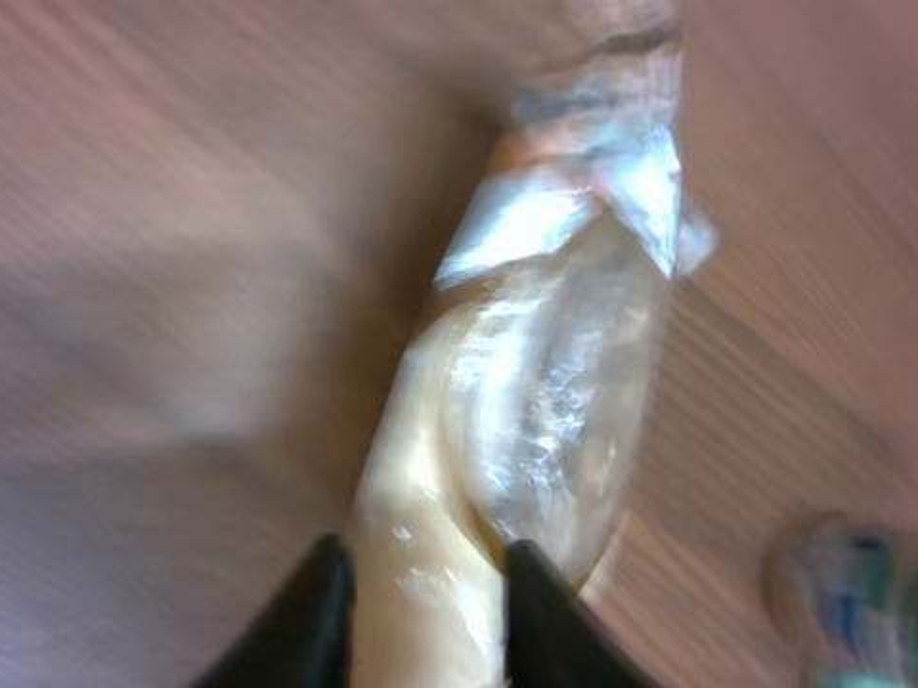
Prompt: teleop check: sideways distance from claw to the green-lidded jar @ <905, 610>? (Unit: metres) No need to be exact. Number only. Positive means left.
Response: -0.19

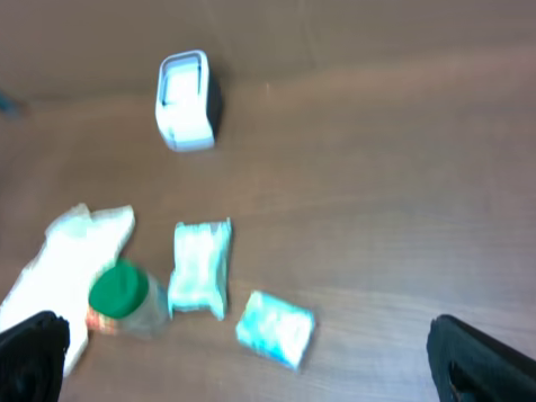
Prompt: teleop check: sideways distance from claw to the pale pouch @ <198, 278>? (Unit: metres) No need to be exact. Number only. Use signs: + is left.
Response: 0.07

